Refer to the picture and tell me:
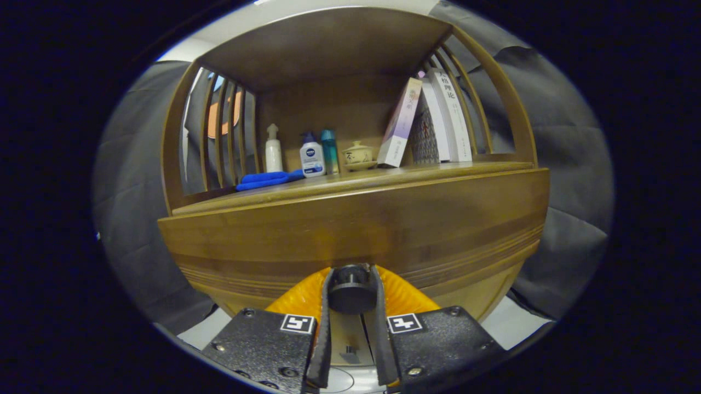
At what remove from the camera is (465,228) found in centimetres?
14.8

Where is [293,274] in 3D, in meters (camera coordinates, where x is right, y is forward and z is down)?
(-0.063, 0.154, 0.088)

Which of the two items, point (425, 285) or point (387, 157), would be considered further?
point (387, 157)

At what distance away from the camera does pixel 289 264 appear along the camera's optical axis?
154mm

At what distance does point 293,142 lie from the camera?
18.56 inches

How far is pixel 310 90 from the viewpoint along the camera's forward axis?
436 millimetres

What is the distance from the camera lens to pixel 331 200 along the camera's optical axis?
147mm

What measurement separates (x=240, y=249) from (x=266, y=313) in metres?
0.12

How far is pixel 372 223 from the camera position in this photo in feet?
0.49

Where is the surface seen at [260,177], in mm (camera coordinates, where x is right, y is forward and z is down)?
(-212, 351, -57)

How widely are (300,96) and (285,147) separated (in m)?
0.20

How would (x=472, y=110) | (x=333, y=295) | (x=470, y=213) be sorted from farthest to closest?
(x=472, y=110) → (x=470, y=213) → (x=333, y=295)

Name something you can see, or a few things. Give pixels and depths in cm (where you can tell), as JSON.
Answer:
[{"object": "dark round drawer knob", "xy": [351, 289], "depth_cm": 10.4}, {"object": "folded blue cloth", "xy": [269, 179], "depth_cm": 34.8}, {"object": "saucer", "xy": [360, 167]}, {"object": "slim white pump bottle", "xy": [274, 148], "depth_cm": 42.7}, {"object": "pale book", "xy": [401, 123], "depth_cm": 29.9}, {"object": "teal bottle", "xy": [330, 152], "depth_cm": 45.7}]

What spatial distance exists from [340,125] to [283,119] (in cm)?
18.0

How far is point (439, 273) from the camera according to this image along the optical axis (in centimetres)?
15.5

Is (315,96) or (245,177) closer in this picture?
(245,177)

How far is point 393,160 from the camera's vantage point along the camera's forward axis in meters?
0.31

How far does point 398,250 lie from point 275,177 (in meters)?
0.31
